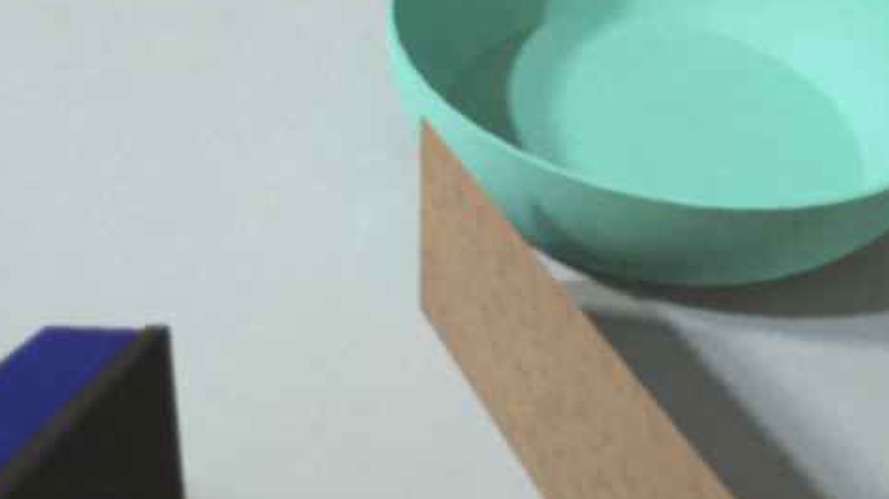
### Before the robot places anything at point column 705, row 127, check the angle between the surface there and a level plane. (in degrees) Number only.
0

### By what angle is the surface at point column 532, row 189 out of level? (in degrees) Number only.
87

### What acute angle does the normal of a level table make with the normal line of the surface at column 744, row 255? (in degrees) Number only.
80

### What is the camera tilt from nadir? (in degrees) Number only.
44

